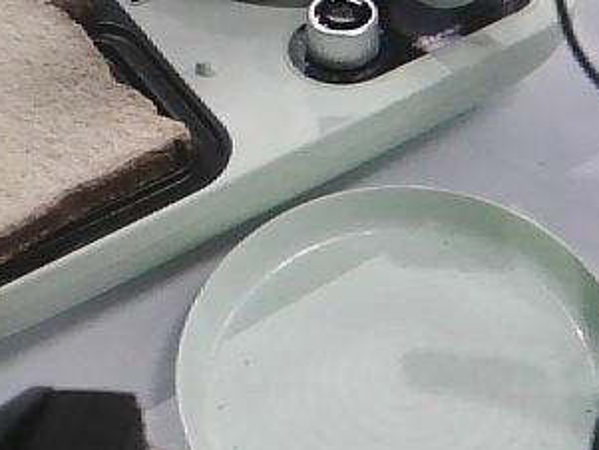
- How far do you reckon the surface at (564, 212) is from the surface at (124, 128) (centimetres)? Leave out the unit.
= 21.0
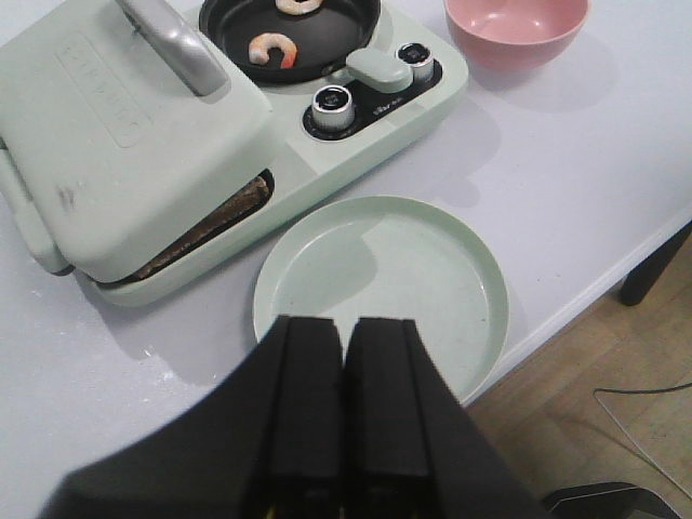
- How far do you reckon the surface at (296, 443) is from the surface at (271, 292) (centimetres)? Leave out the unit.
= 33.0
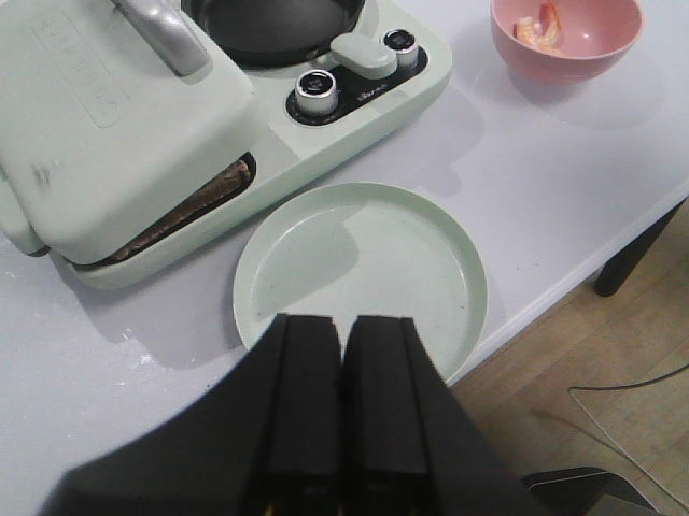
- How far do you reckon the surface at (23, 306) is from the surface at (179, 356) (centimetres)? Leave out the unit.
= 13.2
